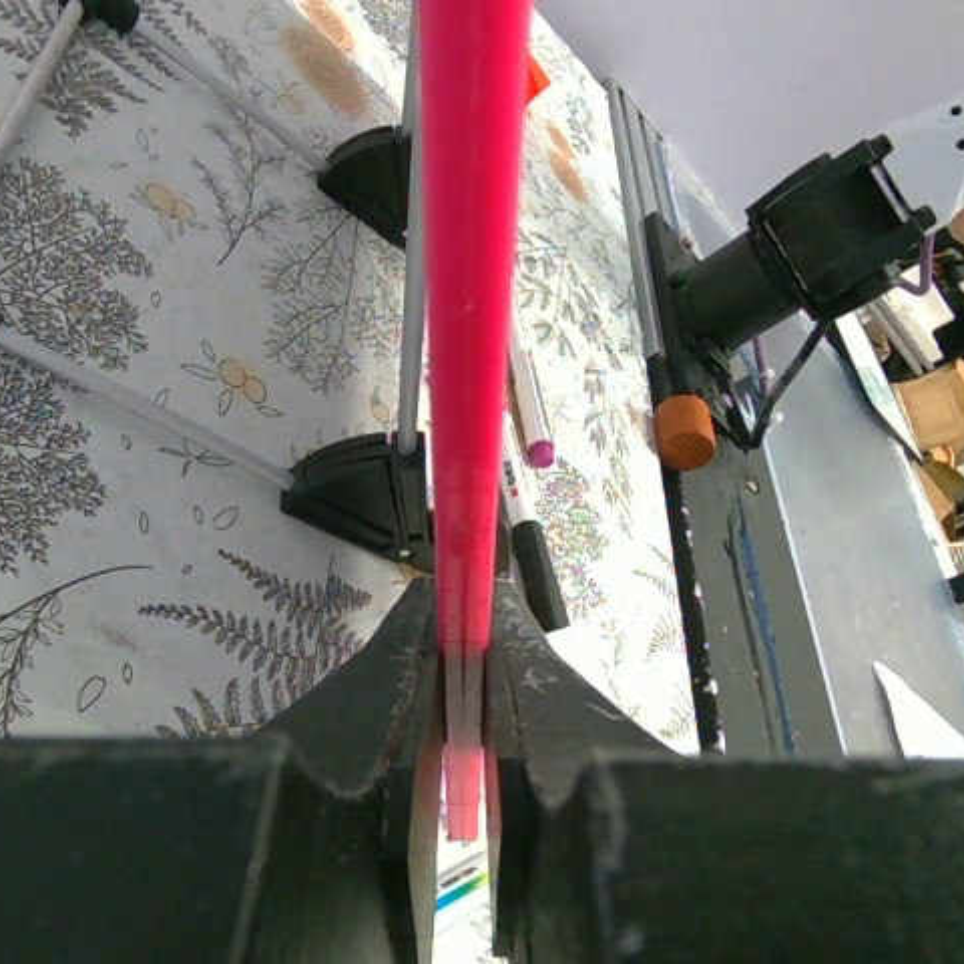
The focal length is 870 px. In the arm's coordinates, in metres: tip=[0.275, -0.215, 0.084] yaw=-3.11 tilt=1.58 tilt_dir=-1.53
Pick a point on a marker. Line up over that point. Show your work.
Marker: at (531, 553)
Where the gripper would land: (221, 739)
Offset right in the picture ≈ 0.100 m
Offset up in the picture ≈ 0.101 m
Picture right, in the arm's axes = (cos(yaw), sin(yaw)) = (cos(-3.11), sin(-3.11)) = (-1.000, -0.032)
Picture up, in the arm's axes = (-sin(yaw), cos(yaw)) = (0.032, -1.000)
Move = offset right * picture right + offset up * picture up = 0.100 * (-1.000, -0.032) + 0.101 * (0.032, -1.000) = (-0.097, -0.104) m
New position = tip + move = (0.275, -0.215) + (-0.097, -0.104) = (0.178, -0.319) m
Length of the move = sqrt((-0.097)^2 + (-0.104)^2) = 0.142 m
Lined up before moving (within 0.02 m)? 0.142 >= 0.02, so no
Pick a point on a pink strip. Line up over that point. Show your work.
Pink strip: at (454, 191)
Where the gripper would land: (221, 739)
Offset right in the picture ≈ -0.067 m (measured parallel to the ground, though from here the point appears right of the landing spot)
Offset up in the picture ≈ -0.033 m (measured parallel to the ground, though from here the point appears above the landing spot)
Picture right, in the arm's axes = (cos(yaw), sin(yaw)) = (cos(-3.11), sin(-3.11)) = (-1.000, -0.032)
Picture up, in the arm's axes = (-sin(yaw), cos(yaw)) = (0.032, -1.000)
Move = offset right * picture right + offset up * picture up = -0.067 * (-1.000, -0.032) + (-0.033) * (0.032, -1.000) = (0.066, 0.035) m
New position = tip + move = (0.275, -0.215) + (0.066, 0.035) = (0.341, -0.180) m
Length of the move = sqrt(0.066^2 + 0.035^2) = 0.075 m
Lined up before moving (within 0.02 m)? 0.075 >= 0.02, so no
